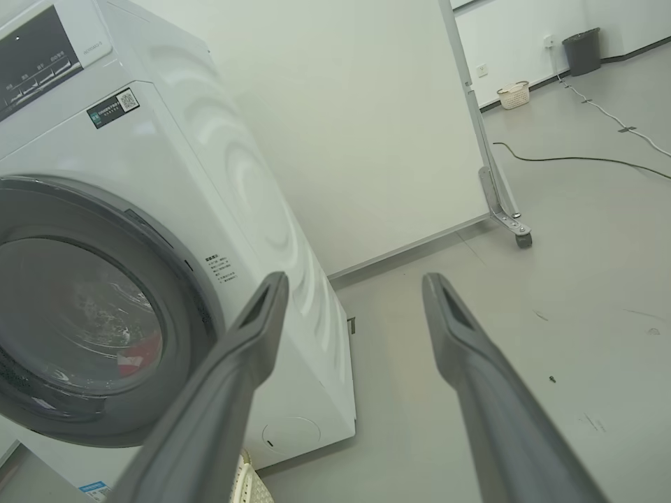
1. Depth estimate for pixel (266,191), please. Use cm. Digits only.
77.8
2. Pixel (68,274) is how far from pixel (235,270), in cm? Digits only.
28.7
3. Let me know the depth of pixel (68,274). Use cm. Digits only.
55.5
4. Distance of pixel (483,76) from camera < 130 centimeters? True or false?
false
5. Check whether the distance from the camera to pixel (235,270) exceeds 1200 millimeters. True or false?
false
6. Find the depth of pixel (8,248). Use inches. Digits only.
20.1
